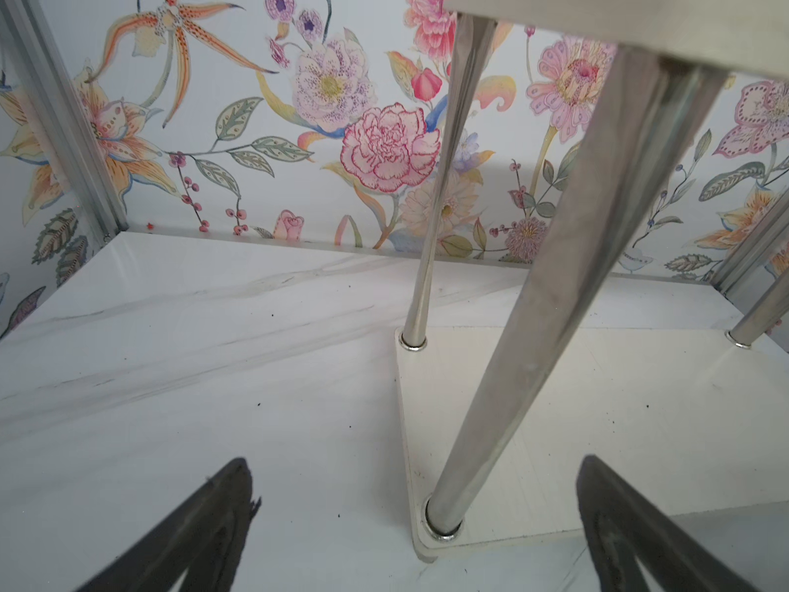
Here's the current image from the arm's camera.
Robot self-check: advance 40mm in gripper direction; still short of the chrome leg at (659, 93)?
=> no
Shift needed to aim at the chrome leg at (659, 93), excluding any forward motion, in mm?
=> right 53mm / up 90mm
